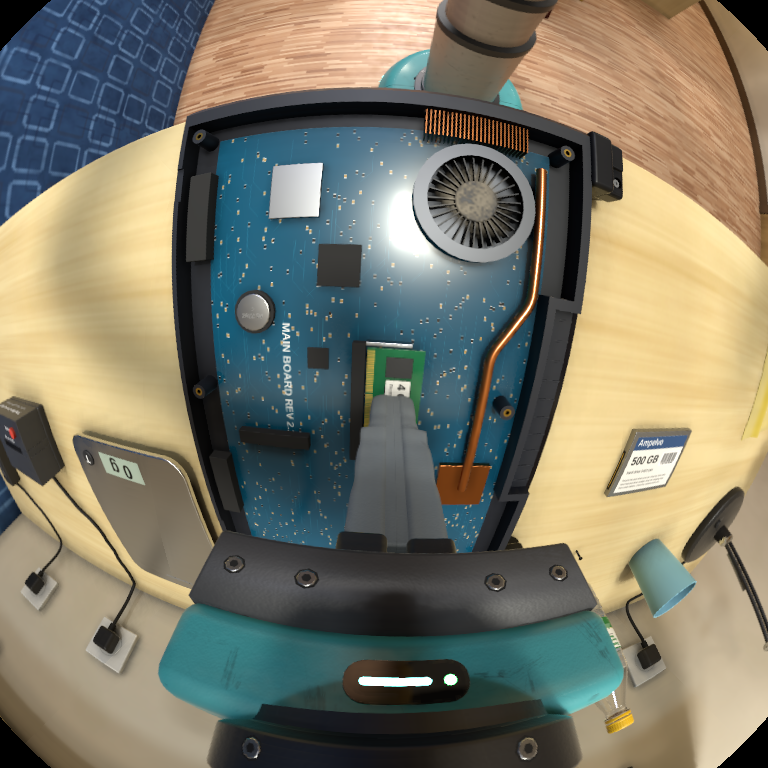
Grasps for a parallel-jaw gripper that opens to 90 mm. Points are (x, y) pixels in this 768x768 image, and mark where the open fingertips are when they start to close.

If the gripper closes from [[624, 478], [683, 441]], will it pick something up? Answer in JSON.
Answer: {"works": false, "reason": "too_narrow"}

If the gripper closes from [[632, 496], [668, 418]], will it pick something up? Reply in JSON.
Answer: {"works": true}

